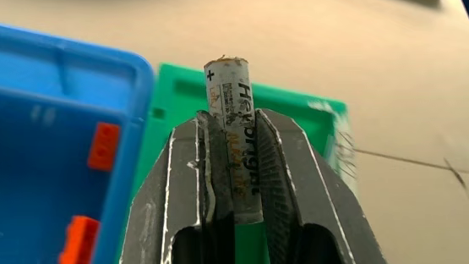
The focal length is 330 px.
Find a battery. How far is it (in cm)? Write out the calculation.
Pixel: (229, 131)
Opposite edges: (224, 56), (247, 222)
Size in the image = √((247 - 224)² + (222 - 56)²) = 168 px
Physical size ≈ 4.6 cm
Depth = focal length · physical size / size in the image = 330 · 4.6 / 168 = 9.0 cm
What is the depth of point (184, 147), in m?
0.072
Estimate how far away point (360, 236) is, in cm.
5.6
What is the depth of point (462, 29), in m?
0.372
